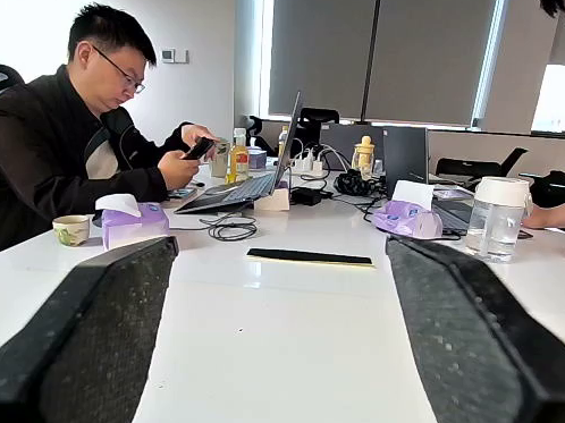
- Checking: how far is the spot at pixel (264, 323) from my camera right now?
- From the viewpoint of this photo, the spot at pixel (264, 323) is 40.1 centimeters away.
- How much is the distance from the spot at pixel (303, 369) to the spot at pixel (430, 344)?
- The actual distance between the spot at pixel (303, 369) and the spot at pixel (430, 344) is close to 28.7 centimeters.
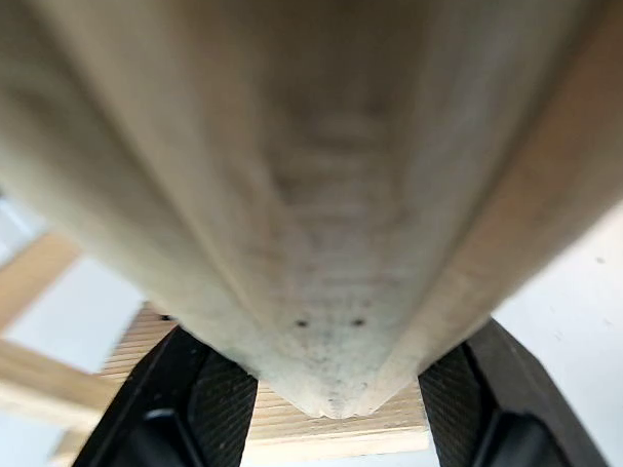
- Checking: how far is the spot at pixel (121, 222) from my camera right now?
- From the viewpoint of this photo, the spot at pixel (121, 222) is 4.2 centimeters away.
- How much is the distance from the spot at pixel (196, 199) to the leg at (318, 192)?
- The actual distance between the spot at pixel (196, 199) and the leg at (318, 192) is close to 1.5 centimeters.
